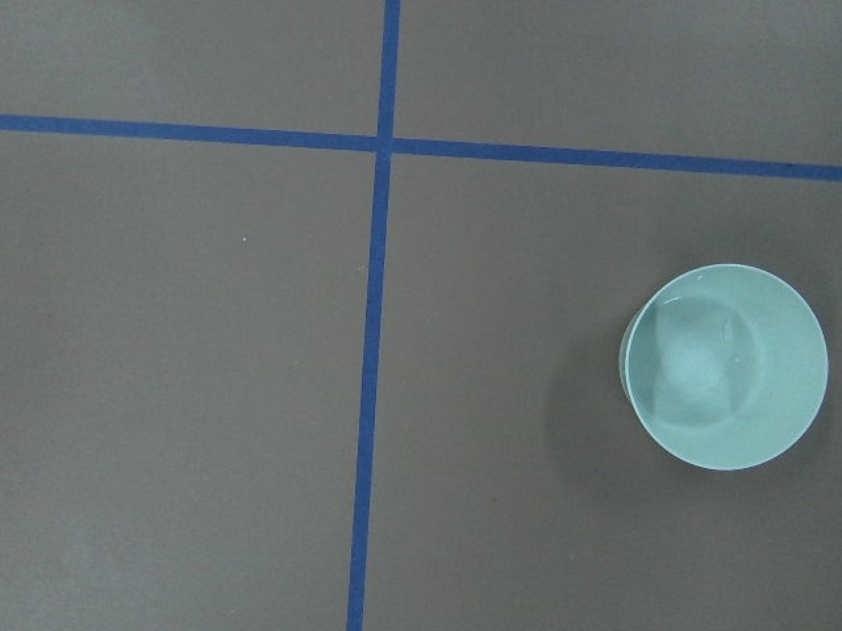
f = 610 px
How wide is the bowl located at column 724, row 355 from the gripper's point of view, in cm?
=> Around 11.9 cm, I'd say.
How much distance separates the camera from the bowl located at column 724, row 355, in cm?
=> Maybe 39.7 cm.
